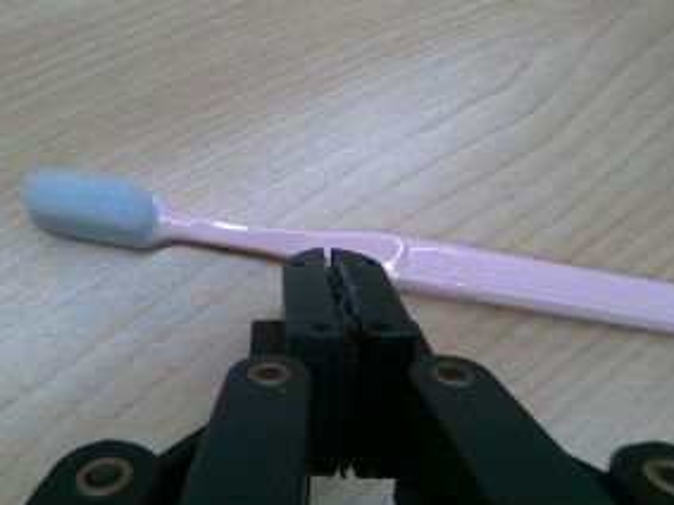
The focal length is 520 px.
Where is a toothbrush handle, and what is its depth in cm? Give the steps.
Position in the image: (453, 270)
Edges: (586, 317), (593, 270)
Size in pixels = sqrt((593 - 586)^2 + (317 - 270)^2) = 48 px
Actual size: about 1.2 cm
Distance = focal length * actual size / size in pixels = 520 * 1.2 / 48 = 13.0 cm
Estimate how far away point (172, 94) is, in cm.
12.6
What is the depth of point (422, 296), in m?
0.126
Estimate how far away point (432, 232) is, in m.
0.129
